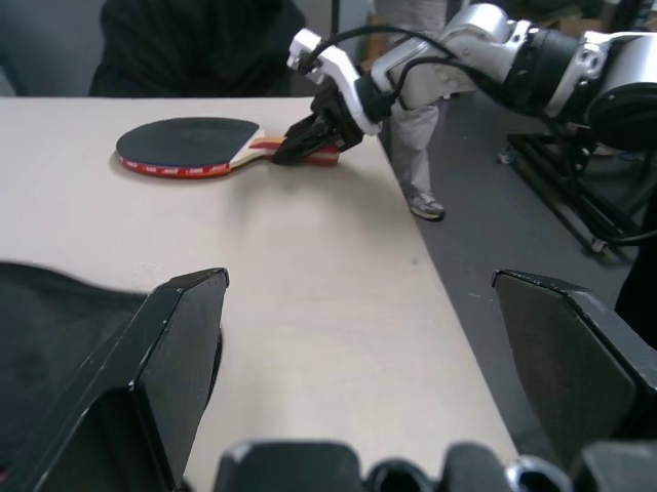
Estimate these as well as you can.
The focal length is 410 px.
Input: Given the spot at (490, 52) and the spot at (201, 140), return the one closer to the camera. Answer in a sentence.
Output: Of the spot at (201, 140) and the spot at (490, 52), the one nearer the lens is the spot at (490, 52).
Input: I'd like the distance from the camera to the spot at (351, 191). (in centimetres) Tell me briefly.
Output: The spot at (351, 191) is at a depth of 41 centimeters.
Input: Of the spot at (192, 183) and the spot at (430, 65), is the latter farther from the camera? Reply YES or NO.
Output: NO
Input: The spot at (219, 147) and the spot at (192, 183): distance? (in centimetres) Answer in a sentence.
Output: distance from the spot at (219, 147) to the spot at (192, 183) is roughly 6 centimeters
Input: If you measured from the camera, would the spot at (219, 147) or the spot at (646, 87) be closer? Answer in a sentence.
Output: The spot at (219, 147) and the spot at (646, 87) differ in depth, and the closer of them is the spot at (646, 87).
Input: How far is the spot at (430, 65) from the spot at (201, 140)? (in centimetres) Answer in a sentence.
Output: In the real scene, the spot at (430, 65) and the spot at (201, 140) are separated by 27 centimeters, point to point.
